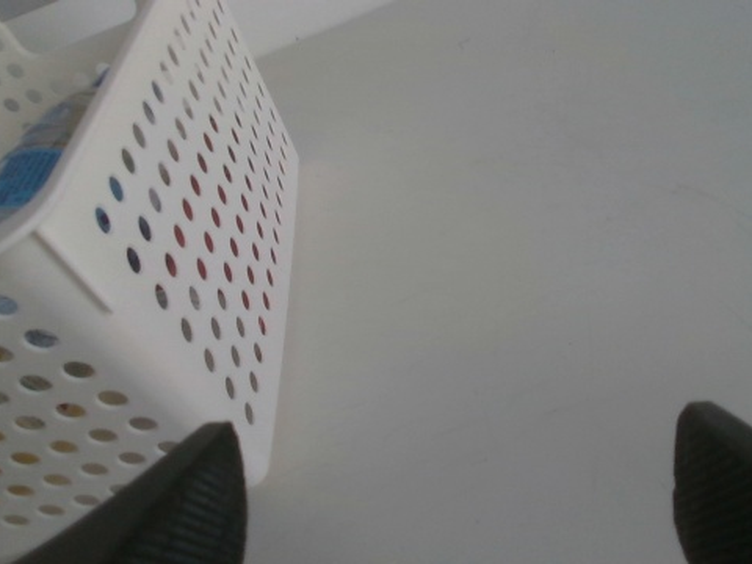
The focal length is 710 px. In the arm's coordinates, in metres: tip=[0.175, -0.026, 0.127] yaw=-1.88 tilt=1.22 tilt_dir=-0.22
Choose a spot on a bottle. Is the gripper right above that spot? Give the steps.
Bottle: pixel (16, 180)
Spot straight below the gripper: below the image
Offset right in the image: about -0.176 m
Offset up in the image: about 0.169 m
Image right, in the arm's axes = (cos(yaw), sin(yaw)) = (cos(-1.88), sin(-1.88)) = (-0.304, -0.953)
Image up, in the arm's axes = (-sin(yaw), cos(yaw)) = (0.953, -0.304)
Move = offset right * image right + offset up * image up = -0.176 * (-0.304, -0.953) + 0.169 * (0.953, -0.304) = (0.215, 0.116) m
Goal = tip + move = (0.175, -0.026) + (0.215, 0.116) = (0.390, 0.090) m
Length of the move = sqrt(0.215^2 + 0.116^2) = 0.244 m
Lined up (within 0.02 m)? 0.244 >= 0.02, so no
